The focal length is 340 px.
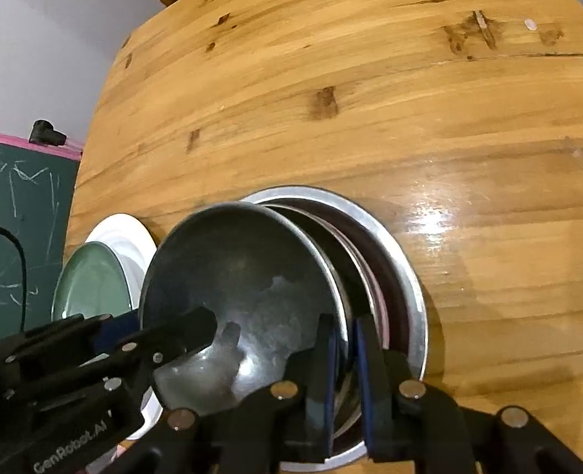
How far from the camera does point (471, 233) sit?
171mm

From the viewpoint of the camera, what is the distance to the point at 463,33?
19.7cm

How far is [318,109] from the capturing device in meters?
0.243

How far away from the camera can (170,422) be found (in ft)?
0.228

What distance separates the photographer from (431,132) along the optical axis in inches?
7.69

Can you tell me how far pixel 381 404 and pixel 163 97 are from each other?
40.1 centimetres

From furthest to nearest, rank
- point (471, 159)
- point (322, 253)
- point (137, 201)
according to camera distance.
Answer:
point (137, 201) > point (471, 159) > point (322, 253)

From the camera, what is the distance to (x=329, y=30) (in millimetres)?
259

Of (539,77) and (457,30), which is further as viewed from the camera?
(457,30)

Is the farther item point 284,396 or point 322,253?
point 322,253

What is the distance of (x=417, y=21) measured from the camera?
0.717 ft

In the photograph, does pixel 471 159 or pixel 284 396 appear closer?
pixel 284 396

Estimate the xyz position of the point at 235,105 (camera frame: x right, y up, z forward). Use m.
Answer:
(-0.054, 0.120, 0.290)

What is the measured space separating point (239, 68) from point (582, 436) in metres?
0.409

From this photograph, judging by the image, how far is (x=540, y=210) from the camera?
15.3 centimetres

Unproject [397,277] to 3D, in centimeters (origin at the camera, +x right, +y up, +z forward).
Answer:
(4.5, -1.8, 13.8)

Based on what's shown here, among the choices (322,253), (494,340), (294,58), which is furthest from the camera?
(294,58)

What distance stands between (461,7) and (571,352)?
269 mm

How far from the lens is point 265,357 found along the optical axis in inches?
6.18

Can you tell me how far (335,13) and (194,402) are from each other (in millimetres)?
326

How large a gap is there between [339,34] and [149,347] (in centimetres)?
27.4

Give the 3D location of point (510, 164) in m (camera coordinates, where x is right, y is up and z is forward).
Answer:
(0.130, 0.044, 0.166)

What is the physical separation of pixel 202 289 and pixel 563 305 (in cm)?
19.7
